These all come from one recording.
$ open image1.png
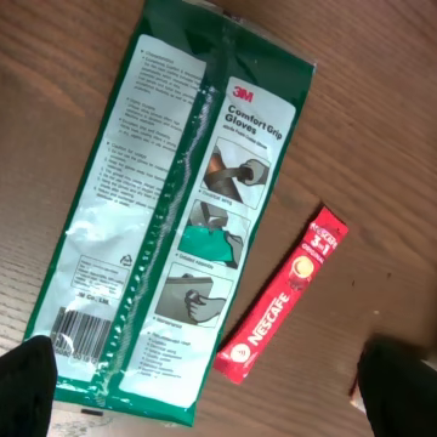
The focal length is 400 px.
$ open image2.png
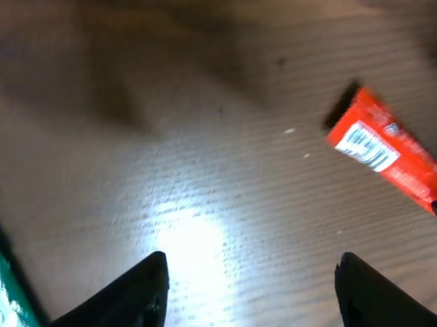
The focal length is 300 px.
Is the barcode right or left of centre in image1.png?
left

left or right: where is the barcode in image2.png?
right

